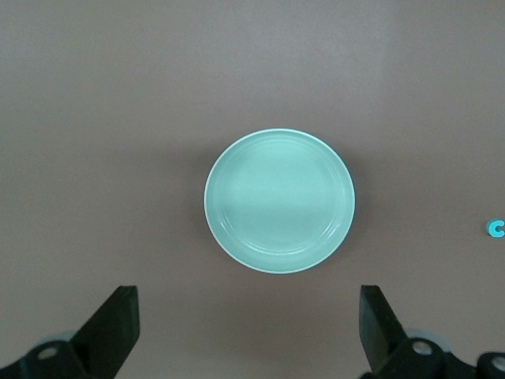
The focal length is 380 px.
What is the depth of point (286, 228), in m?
0.516
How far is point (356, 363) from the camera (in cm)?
55.3
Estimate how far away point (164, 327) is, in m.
0.551
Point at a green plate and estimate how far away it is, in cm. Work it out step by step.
Pixel: (281, 191)
Endpoints: (204, 201), (354, 201)
Apparent size = 354 − 204 = 150 px
Physical size ≈ 19.6 cm
Depth = focal length × physical size / apparent size = 380 × 19.6 / 150 = 49.7 cm
